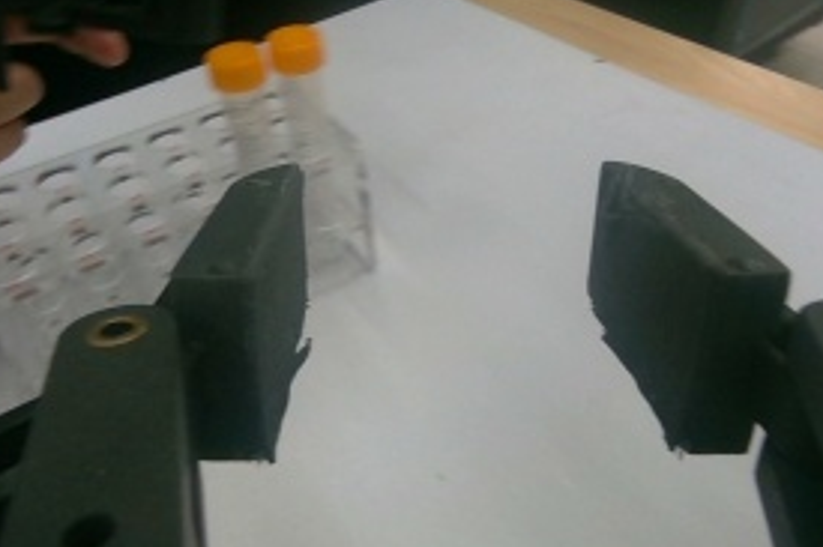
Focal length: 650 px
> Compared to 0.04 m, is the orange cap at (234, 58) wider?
No.
